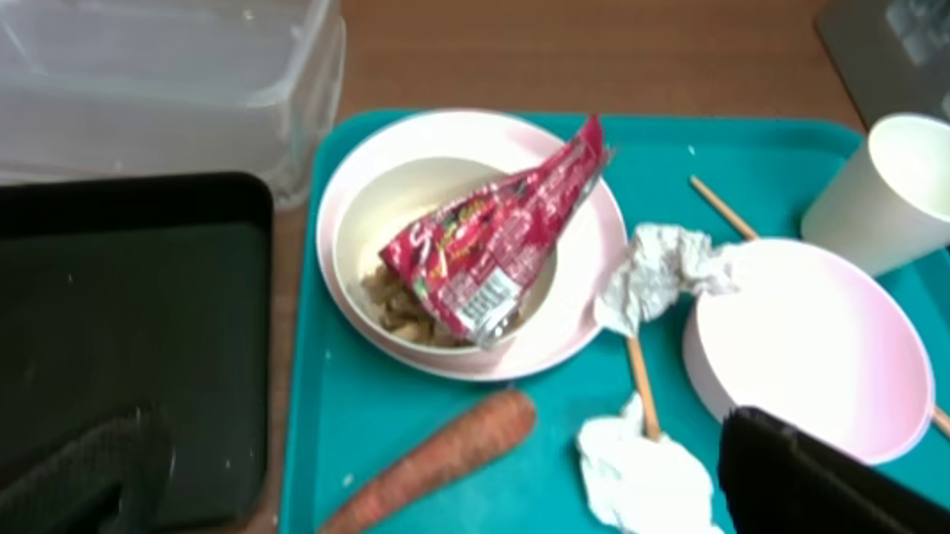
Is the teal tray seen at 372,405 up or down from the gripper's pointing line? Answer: down
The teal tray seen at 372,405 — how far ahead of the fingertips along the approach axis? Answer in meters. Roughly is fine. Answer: 0.16 m
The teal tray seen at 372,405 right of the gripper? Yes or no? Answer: no
